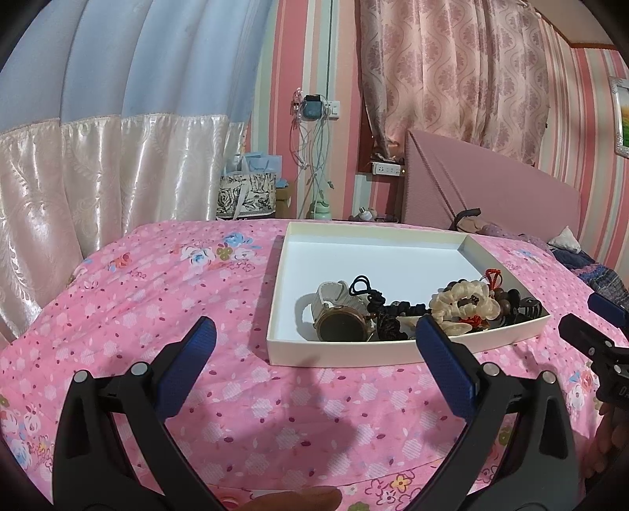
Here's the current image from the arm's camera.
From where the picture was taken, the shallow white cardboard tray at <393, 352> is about 17.5 centimetres away.
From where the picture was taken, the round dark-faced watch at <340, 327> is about 19.0 centimetres away.
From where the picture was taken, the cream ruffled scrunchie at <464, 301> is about 18.0 centimetres away.
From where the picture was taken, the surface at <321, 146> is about 109.6 centimetres away.
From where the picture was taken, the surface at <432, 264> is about 34.6 centimetres away.
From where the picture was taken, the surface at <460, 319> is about 18.7 centimetres away.
